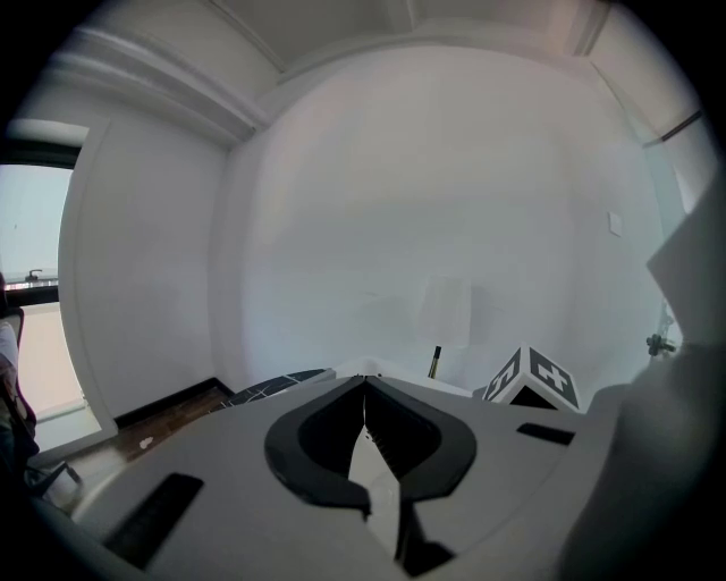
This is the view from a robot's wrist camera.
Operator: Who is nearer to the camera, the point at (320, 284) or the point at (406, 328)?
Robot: the point at (406, 328)
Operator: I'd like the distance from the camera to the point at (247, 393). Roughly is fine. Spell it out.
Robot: forty-one centimetres
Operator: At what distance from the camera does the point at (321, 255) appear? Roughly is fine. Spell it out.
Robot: sixty-nine centimetres
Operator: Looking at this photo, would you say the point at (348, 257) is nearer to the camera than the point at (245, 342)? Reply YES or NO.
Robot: YES
